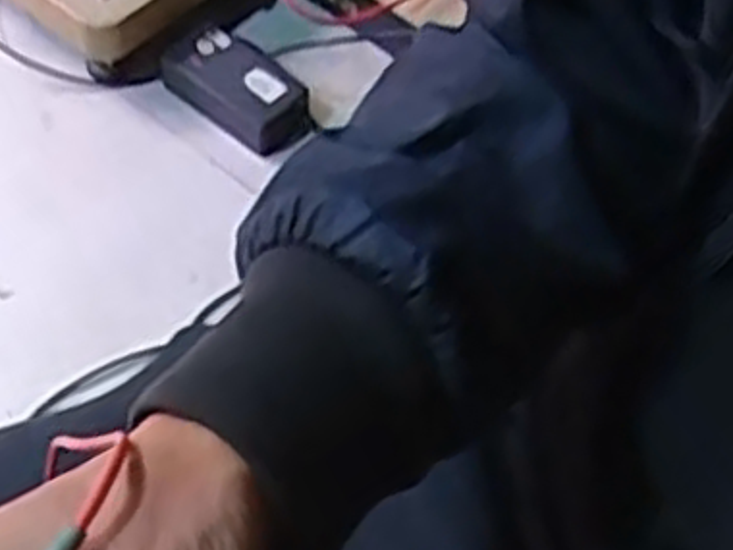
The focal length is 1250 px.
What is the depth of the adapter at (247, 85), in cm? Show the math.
Endpoints: (179, 44), (304, 136)
Physical size ≈ 15.2 cm
Size in pixels = √((304 - 179)² + (136 - 44)²) = 155 px
Distance from the camera = focal length × physical size / size in pixels = 1250 × 15.2 / 155 = 122.6 cm
